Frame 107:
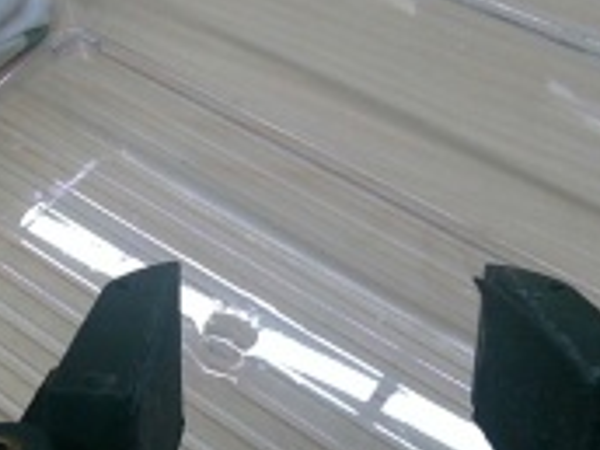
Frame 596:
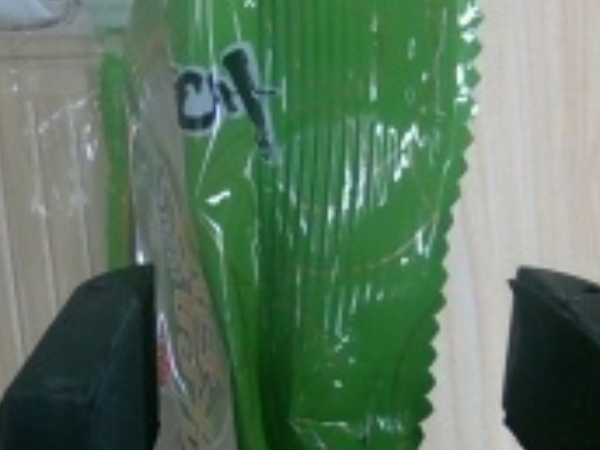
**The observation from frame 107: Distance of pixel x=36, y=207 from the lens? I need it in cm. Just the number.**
23.9

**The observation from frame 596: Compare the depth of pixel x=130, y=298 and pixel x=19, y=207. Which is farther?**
pixel x=19, y=207

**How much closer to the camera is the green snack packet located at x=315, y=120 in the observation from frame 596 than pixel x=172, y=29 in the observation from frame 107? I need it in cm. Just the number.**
21.8

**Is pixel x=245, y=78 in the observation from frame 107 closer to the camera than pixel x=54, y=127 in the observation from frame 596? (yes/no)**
No.

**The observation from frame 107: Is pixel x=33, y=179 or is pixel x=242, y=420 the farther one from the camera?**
pixel x=33, y=179

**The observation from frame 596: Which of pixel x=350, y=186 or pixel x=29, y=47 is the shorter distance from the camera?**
pixel x=350, y=186

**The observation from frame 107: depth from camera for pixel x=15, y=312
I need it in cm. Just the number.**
21.6

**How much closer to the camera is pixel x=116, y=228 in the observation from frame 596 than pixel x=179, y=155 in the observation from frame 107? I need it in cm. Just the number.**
4.7

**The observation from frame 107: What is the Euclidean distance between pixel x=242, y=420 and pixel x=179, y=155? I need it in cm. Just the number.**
9.5

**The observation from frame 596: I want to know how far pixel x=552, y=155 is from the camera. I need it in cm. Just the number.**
27.2

